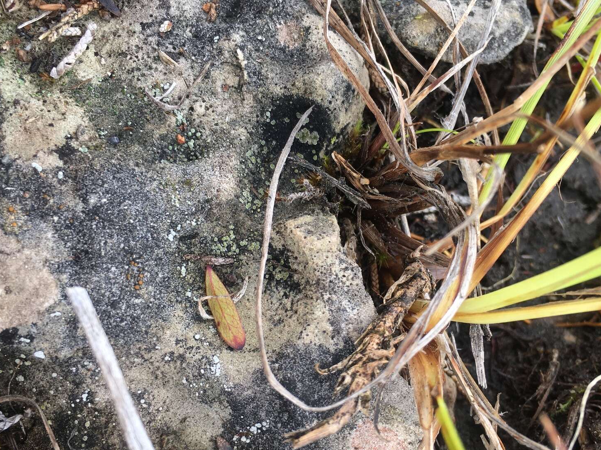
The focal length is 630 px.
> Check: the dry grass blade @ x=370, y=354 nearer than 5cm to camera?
no
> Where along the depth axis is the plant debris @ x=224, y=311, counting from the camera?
10.8cm
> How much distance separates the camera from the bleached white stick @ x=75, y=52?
10.6cm
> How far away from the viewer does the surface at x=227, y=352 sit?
10.9cm
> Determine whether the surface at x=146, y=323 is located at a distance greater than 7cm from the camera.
yes
